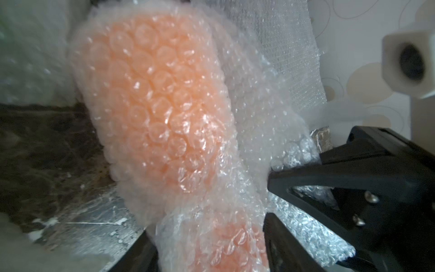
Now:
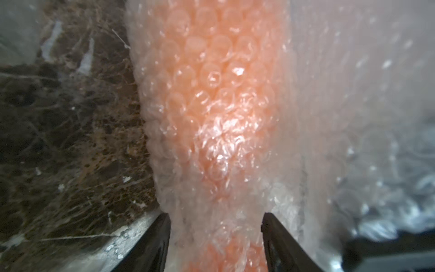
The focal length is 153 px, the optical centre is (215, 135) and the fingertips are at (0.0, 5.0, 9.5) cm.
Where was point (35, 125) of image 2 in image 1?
[69, 143]
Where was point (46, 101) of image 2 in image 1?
[77, 128]
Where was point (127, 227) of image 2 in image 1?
[126, 218]
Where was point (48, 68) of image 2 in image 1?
[79, 106]
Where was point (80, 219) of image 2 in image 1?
[94, 210]
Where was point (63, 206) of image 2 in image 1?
[83, 199]
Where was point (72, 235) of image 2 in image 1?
[88, 221]
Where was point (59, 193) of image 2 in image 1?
[80, 190]
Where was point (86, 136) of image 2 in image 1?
[100, 151]
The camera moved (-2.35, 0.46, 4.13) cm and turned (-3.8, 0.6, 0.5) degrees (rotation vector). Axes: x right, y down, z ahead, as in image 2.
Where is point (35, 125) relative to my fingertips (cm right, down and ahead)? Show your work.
Match in image 1: (69, 143)
Lens distortion: small
With the camera's turn undone = (69, 143) rotated by (3.8, -0.6, -0.5) degrees = (66, 134)
Disparity in x = 66 − 35 = 31 px
Pixels from centre = 66 − 215 = -149 px
Depth = (focal length × move right − pixels from centre × move ahead) / disparity = (153 × (-2.35) − (-149) × 4.13) / 31 = (-359.55 − (-615.37)) / 31 = 255.82 / 31 = 8.3 cm
Right of the camera = (x − centre x) × depth / focal length = (35 − 215) × 8.3 / 153 = -9.8 cm
Down from the camera = (y − centre y) × depth / focal length = (125 − 135) × 8.3 / 153 = -0.5 cm
Offset = (right, down, depth) − fingertips = (-9.8, -0.5, 8.3) − (0.0, 5.0, 9.5) = (-9.8, -5.5, -1.2) cm
Would the fingertips close on that exact spot? no
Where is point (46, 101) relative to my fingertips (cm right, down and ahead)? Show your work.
Match in image 1: (77, 128)
Lens distortion: small
With the camera's turn undone = (77, 128) rotated by (3.8, -0.6, -0.5) degrees = (73, 119)
Disparity in x = 73 − 46 = 27 px
Pixels from centre = 73 − 215 = -142 px
Depth = (focal length × move right − pixels from centre × move ahead) / disparity = (153 × (-2.35) − (-142) × 4.13) / 27 = (-359.55 − (-586.46)) / 27 = 226.91 / 27 = 8.4 cm
Right of the camera ≈ -9.3 cm
Down from the camera ≈ -1.7 cm
Offset = (right, down, depth) − fingertips = (-9.3, -1.7, 8.4) − (0.0, 5.0, 9.5) = (-9.3, -6.7, -1.1) cm
Would the fingertips close on that exact spot? no
